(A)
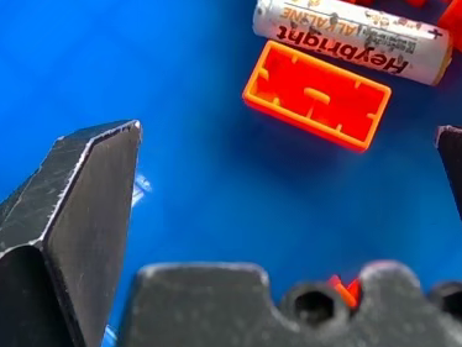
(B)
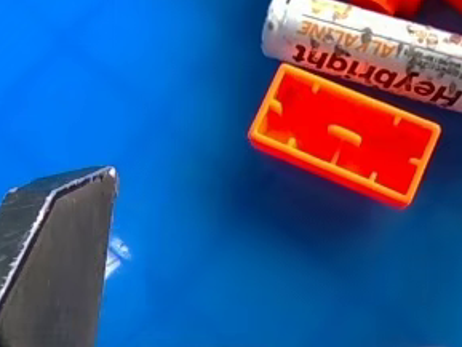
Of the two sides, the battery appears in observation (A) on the right.
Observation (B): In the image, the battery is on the right.
